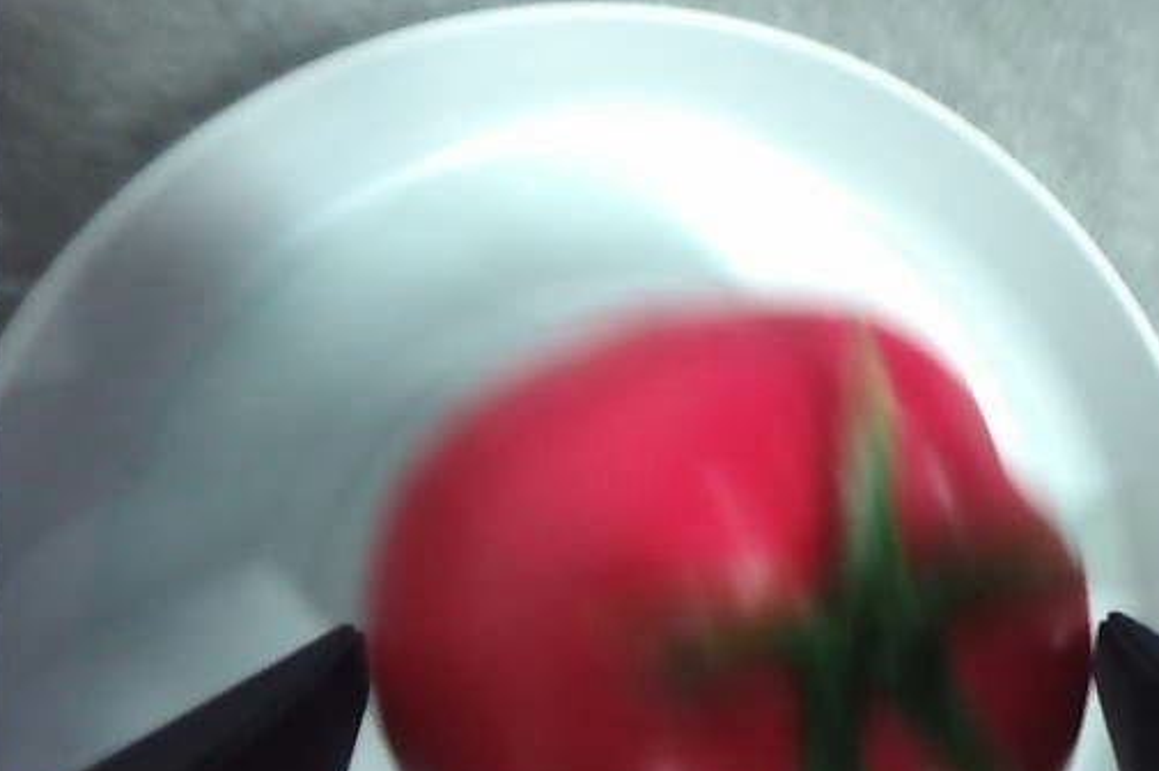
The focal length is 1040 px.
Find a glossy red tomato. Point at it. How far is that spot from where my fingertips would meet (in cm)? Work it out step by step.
Where the fingertips would meet: pixel (744, 648), depth: about 12.3 cm
Glossy red tomato: pixel (629, 512), depth: about 10.6 cm
Forward = object depth - fingertip depth = 10.6 - 12.3 = -1.7 cm
Right of the fingertips: about -1.2 cm
Down from the fingertips: about -1.8 cm
Total distance = sqrt(forward^2 + right^2 + down^2) = sqrt((-1.7)^2 + (-1.2)^2 + (-1.8)^2) = 2.8 cm
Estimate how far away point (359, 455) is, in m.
0.154
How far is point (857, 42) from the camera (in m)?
0.191
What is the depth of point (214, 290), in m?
0.149
